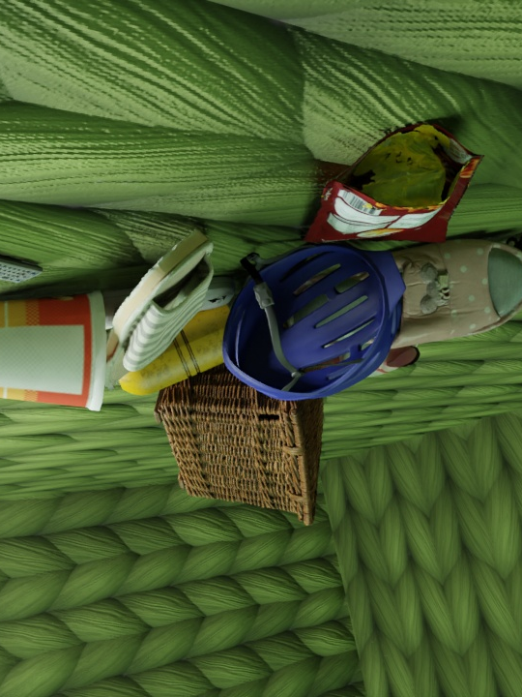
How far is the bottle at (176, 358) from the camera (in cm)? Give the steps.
Edge pixels: (126, 392), (229, 308)
True size across the line of sight ≈ 15.6 cm
Size in pixels = √((229 − 126)² + (392 − 308)²) = 133 px
Focal length ≈ 890 px
Distance = focal length × true size / size in pixels = 890 × 15.6 / 133 = 104.4 cm
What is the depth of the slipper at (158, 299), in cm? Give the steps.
Edge pixels: (212, 251), (104, 380)
True size across the line of sight ≈ 16.7 cm
Size in pixels = √((212 − 104)² + (380 − 251)²) = 168 px
Distance = focal length × true size / size in pixels = 890 × 16.7 / 168 = 88.5 cm
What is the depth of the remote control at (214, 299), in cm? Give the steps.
Edge pixels: (104, 309), (235, 292)
True size across the line of sight ≈ 14.5 cm
Size in pixels = √((235 − 104)² + (309 − 292)²) = 132 px
Distance = focal length × true size / size in pixels = 890 × 14.5 / 132 = 97.8 cm
